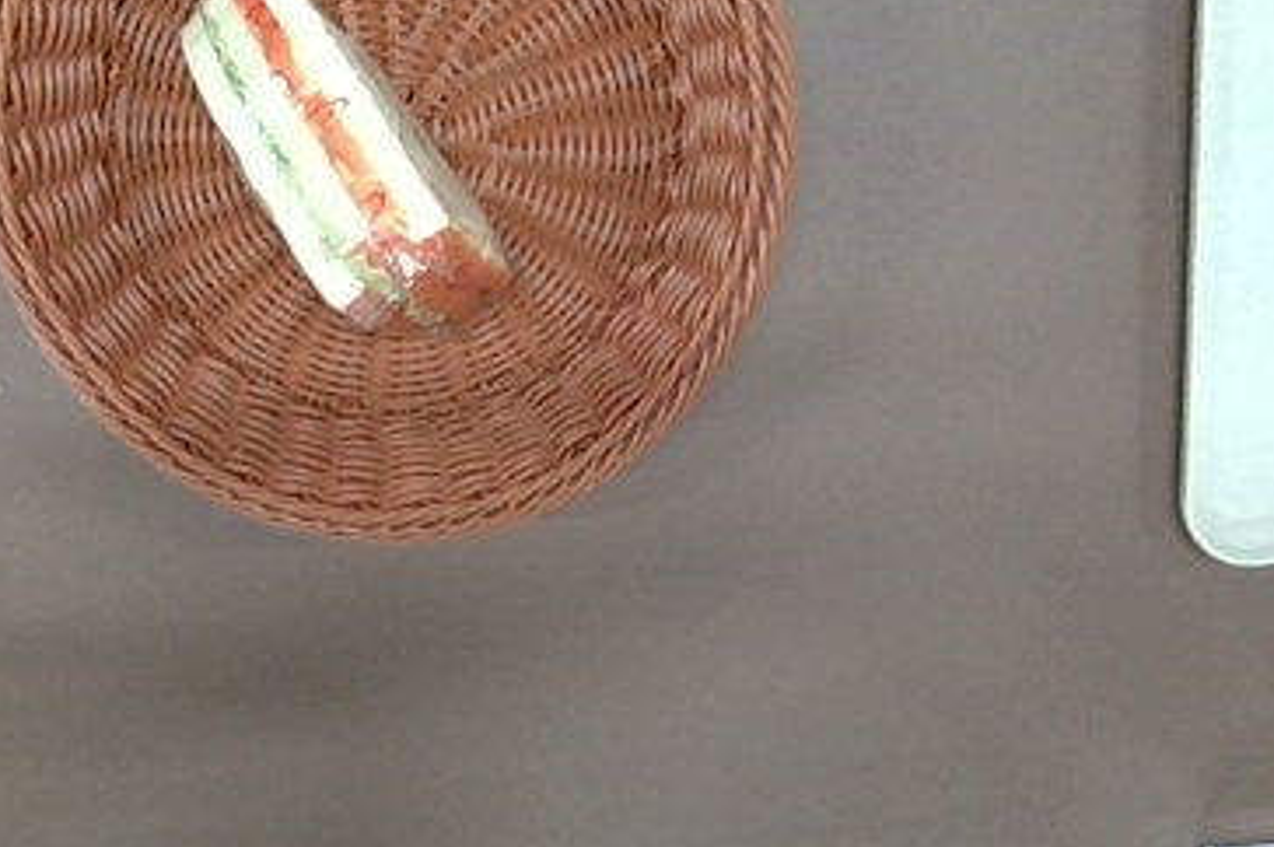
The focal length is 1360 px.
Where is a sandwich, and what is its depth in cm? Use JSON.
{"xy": [386, 229], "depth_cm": 42.3}
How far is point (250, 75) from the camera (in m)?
0.463
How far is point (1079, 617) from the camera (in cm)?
60.6
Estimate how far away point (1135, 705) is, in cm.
62.1
